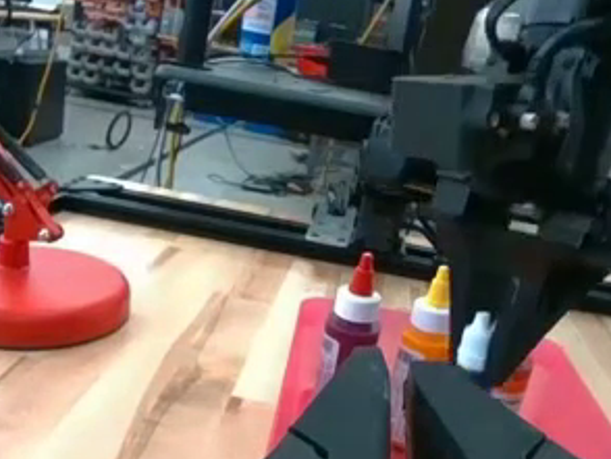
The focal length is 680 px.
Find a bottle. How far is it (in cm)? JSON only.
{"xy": [352, 320], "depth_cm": 43.4}
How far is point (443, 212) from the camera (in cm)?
29.9
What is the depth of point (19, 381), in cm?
45.8
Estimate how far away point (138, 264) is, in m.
0.696
